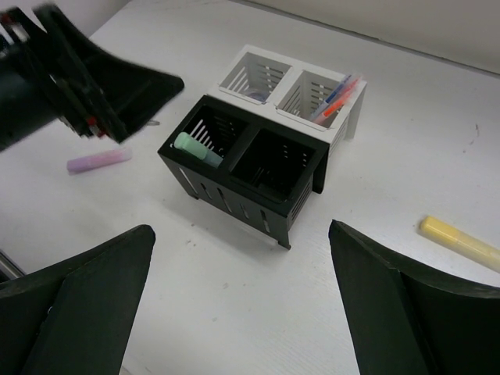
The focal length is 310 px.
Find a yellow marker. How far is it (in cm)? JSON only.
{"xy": [457, 243], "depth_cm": 40.0}
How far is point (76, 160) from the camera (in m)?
0.55
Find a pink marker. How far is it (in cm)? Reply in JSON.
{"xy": [98, 162], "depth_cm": 54.8}
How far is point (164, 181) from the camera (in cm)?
52.4
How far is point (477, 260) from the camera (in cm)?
39.8
